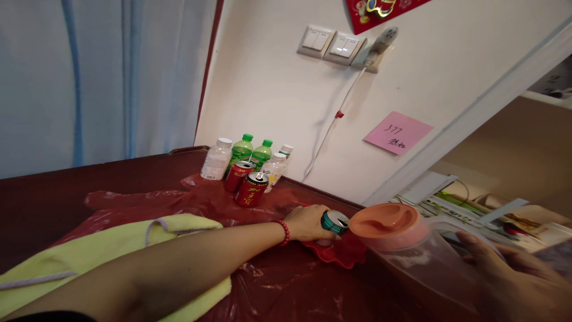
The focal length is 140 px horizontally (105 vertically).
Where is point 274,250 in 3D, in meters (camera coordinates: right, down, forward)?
(-0.014, 0.242, 0.289)

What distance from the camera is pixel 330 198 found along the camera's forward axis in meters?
0.565

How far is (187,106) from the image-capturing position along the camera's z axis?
19.05 inches

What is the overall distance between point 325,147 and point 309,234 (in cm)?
37.8

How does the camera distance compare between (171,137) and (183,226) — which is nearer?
(183,226)

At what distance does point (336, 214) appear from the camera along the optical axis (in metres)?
0.342

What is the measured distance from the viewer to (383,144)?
485 millimetres

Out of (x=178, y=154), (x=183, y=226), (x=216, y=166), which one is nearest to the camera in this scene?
(x=183, y=226)

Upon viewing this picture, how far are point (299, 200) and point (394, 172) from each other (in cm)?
37.5

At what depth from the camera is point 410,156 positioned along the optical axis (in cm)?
48.8

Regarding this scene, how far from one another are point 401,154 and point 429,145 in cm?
8.5

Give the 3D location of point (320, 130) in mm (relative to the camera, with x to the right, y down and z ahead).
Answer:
(143, -144, 508)

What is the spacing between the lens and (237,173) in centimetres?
38.4

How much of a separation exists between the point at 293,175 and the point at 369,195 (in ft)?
1.061

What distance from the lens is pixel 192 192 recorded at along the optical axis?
1.203 feet

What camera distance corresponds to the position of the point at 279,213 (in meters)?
0.393

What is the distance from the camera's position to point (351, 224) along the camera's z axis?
11.28 inches

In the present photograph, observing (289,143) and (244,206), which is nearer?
(244,206)

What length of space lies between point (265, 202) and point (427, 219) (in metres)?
0.343

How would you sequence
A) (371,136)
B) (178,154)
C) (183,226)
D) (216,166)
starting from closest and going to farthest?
1. (183,226)
2. (216,166)
3. (371,136)
4. (178,154)

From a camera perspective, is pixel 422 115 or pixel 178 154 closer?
pixel 422 115

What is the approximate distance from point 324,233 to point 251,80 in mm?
640

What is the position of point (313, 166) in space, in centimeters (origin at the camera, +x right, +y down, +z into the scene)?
(13.0, 3.2, 56.7)
